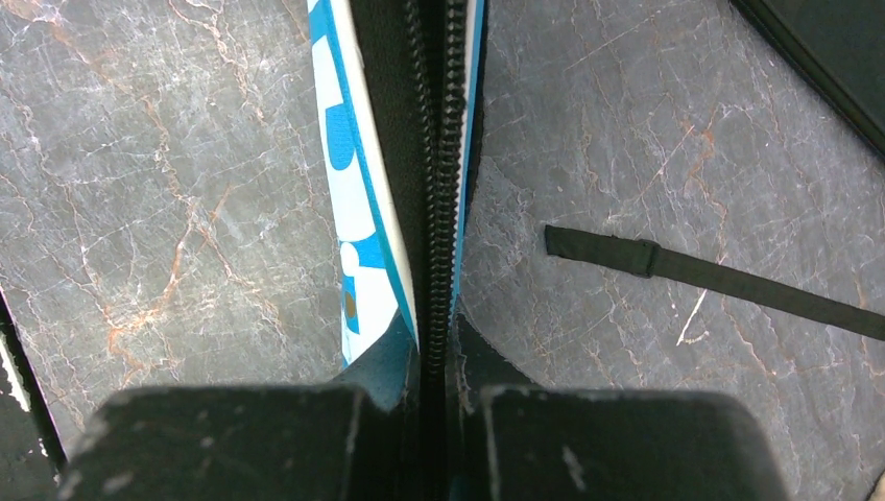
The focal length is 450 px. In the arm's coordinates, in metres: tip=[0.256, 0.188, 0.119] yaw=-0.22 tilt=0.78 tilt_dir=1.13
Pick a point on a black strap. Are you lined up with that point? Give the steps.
Black strap: pixel (640, 258)
Spot straight below the gripper: (396, 256)
Offset right in the picture ~ 0.153 m
Offset up in the picture ~ -0.004 m
Picture right, in the arm's axes = (cos(yaw), sin(yaw)) = (cos(-0.22), sin(-0.22)) = (0.976, -0.218)
Picture up, in the arm's axes = (-sin(yaw), cos(yaw)) = (0.218, 0.976)
Move = offset right * picture right + offset up * picture up = 0.153 * (0.976, -0.218) + (-0.004) * (0.218, 0.976) = (0.148, -0.037) m
New position = tip + move = (0.256, 0.188) + (0.148, -0.037) = (0.404, 0.151) m
Distance to move = sqrt(0.148**2 + (-0.037)**2) = 0.153 m
Lined up (within 0.02 m)? 0.153 >= 0.02, so no
